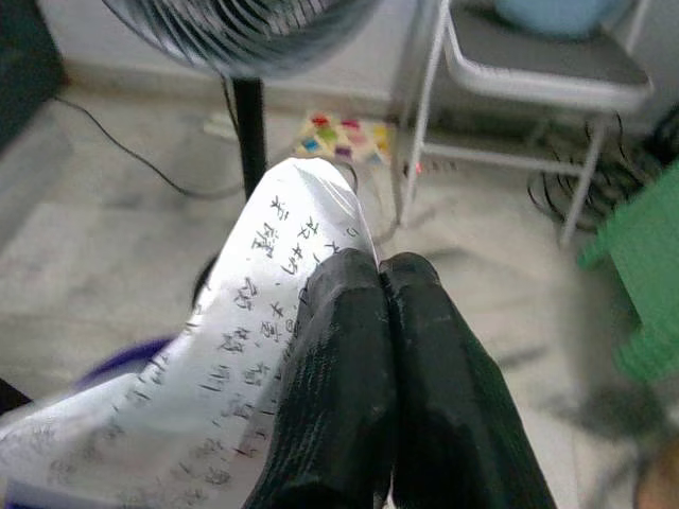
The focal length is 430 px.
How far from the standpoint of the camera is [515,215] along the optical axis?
1049 mm

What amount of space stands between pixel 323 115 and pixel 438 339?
1.235m

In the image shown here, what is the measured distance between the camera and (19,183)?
0.968 meters

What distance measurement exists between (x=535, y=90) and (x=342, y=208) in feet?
2.597

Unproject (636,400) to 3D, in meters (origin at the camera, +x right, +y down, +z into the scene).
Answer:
(0.552, 0.284, 0.804)

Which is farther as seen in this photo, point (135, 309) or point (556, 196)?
point (556, 196)

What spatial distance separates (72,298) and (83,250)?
0.106m

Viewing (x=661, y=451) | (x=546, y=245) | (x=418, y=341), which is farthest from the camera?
(x=546, y=245)

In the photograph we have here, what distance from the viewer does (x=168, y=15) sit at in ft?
1.163

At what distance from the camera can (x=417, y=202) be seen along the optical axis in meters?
1.051

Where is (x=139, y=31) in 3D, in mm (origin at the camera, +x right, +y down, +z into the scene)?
(-165, -179, 356)

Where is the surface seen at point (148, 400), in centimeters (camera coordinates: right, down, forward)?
(-3.9, 3.1, 8.7)

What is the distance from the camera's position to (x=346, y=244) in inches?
3.92

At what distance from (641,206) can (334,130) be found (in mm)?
736

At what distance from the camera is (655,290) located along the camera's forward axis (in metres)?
0.783

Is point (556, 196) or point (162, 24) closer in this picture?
point (162, 24)

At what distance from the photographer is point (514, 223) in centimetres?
103.3

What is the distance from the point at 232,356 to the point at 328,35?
35.0 cm

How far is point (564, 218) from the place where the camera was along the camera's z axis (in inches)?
41.22

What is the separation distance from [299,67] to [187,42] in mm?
97

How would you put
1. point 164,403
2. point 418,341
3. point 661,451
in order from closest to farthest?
point 418,341 → point 164,403 → point 661,451

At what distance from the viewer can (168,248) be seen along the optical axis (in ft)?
2.957

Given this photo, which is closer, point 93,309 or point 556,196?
point 93,309
